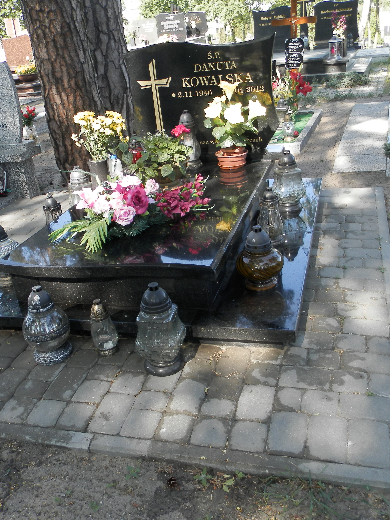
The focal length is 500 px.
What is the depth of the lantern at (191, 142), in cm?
335.3
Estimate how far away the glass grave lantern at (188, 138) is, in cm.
335.3
